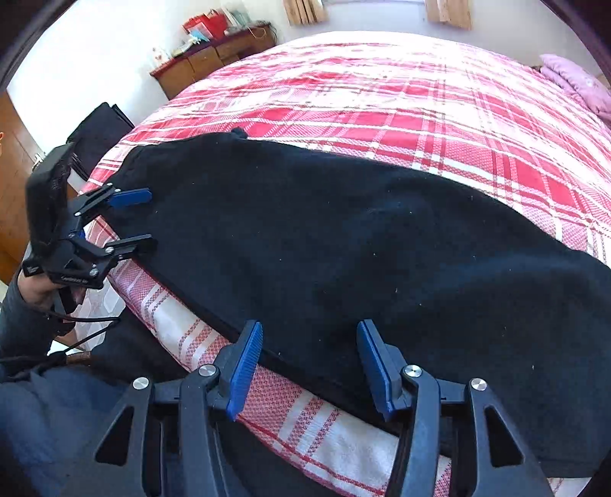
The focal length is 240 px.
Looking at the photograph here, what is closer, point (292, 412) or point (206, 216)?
point (292, 412)

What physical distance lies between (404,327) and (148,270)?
0.691 ft

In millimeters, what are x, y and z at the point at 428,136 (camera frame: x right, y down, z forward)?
(108, -113, 168)

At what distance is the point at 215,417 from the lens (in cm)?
6.1

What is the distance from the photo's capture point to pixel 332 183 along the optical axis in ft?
0.50

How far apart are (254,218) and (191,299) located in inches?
2.86

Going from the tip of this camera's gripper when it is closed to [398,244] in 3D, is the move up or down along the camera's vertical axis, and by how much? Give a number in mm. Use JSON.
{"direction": "up", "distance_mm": 47}

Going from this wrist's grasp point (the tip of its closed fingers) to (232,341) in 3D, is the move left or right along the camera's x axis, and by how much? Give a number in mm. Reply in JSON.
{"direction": "left", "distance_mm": 47}

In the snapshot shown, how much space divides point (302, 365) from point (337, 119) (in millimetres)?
235

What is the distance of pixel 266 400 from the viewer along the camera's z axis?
0.11m

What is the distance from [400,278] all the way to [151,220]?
0.789 feet

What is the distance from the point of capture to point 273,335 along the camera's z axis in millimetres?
121

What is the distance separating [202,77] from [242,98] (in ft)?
5.51

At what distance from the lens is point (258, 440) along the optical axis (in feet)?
0.36

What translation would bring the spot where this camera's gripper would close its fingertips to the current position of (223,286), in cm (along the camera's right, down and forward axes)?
(-5.6, -2.2, 1.6)

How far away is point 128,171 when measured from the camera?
0.26m

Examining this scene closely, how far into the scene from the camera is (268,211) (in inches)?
6.25

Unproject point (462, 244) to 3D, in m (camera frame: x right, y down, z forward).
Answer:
(0.082, -0.010, 0.106)

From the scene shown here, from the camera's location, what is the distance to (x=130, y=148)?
34.2cm

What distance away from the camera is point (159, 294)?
172mm

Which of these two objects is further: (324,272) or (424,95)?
(424,95)

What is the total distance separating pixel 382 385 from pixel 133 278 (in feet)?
0.79

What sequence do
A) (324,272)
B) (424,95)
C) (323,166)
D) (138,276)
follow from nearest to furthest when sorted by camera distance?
(324,272) < (323,166) < (138,276) < (424,95)

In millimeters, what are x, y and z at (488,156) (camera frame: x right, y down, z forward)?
(153, -90, 139)

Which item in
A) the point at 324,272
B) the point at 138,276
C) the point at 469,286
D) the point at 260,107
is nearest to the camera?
the point at 469,286

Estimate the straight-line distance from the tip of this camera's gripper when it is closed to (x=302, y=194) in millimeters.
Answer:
88
